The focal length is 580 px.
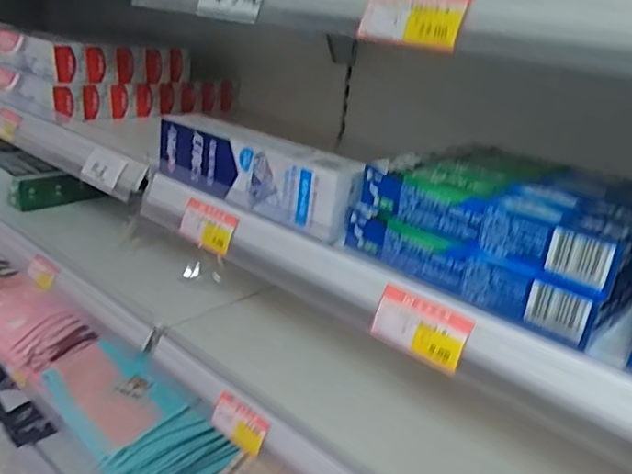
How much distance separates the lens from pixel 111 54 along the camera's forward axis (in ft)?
2.434

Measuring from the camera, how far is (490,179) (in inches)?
16.59

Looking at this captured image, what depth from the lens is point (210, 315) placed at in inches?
29.02

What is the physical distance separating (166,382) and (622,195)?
1.885 feet

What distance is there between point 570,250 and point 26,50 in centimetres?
67.8

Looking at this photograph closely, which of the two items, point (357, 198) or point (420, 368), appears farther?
point (420, 368)

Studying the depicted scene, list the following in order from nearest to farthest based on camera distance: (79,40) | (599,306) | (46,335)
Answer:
(599,306), (79,40), (46,335)

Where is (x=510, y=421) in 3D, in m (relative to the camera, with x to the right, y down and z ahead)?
(0.253, 0.240, 0.754)

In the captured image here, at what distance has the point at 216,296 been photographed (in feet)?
2.472

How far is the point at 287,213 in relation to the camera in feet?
1.574

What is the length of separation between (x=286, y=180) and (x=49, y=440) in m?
0.943

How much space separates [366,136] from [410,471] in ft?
1.543

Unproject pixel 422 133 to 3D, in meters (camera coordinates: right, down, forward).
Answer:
(0.167, -0.163, 0.913)

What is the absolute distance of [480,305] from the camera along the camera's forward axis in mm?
379

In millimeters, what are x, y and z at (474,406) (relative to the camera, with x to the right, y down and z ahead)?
(206, 220, 753)

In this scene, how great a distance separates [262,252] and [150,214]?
17.0cm

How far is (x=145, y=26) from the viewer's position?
756 mm

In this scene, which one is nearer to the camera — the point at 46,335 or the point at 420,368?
the point at 420,368

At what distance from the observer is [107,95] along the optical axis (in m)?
0.762

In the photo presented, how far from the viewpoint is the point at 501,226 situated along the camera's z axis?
14.37 inches

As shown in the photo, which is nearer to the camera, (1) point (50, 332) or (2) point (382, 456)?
(2) point (382, 456)

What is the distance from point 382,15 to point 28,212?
35.39 inches

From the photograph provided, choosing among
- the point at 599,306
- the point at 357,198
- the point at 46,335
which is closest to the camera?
the point at 599,306
